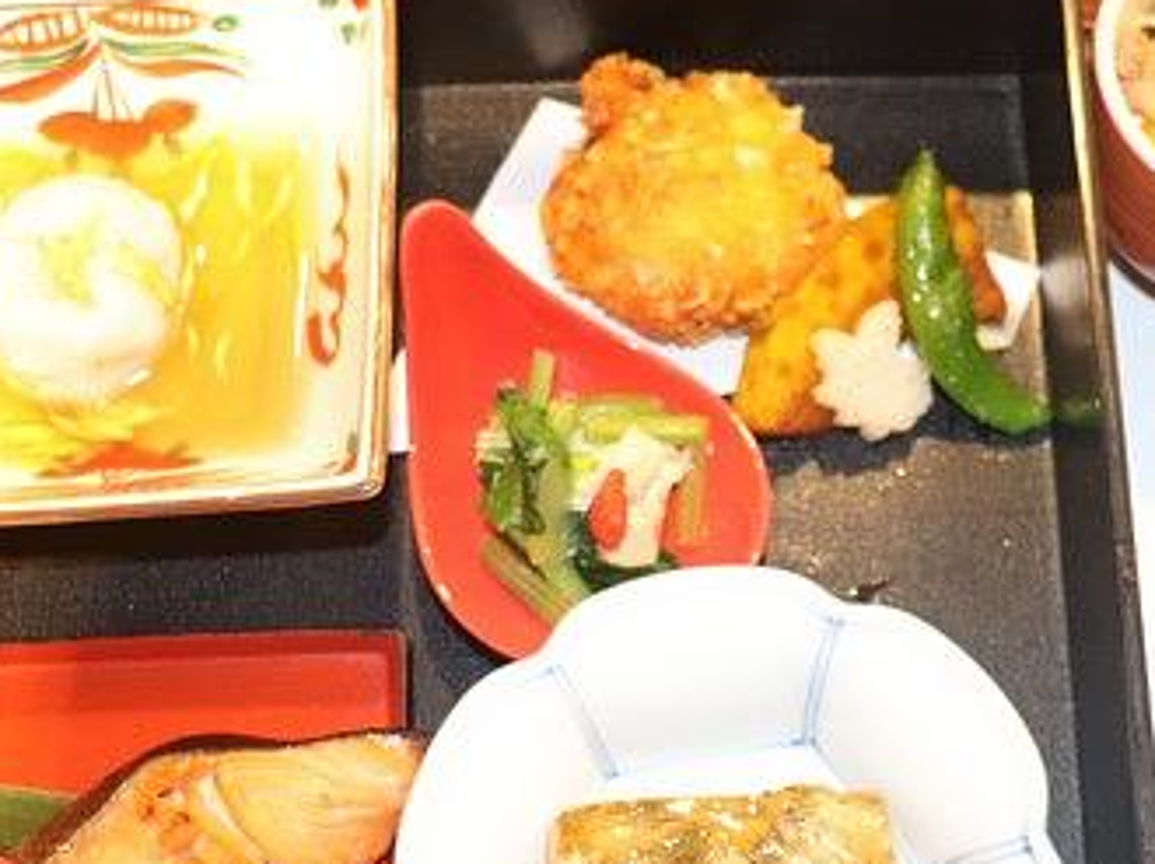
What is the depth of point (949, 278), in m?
0.432
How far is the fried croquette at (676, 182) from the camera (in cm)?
43.7
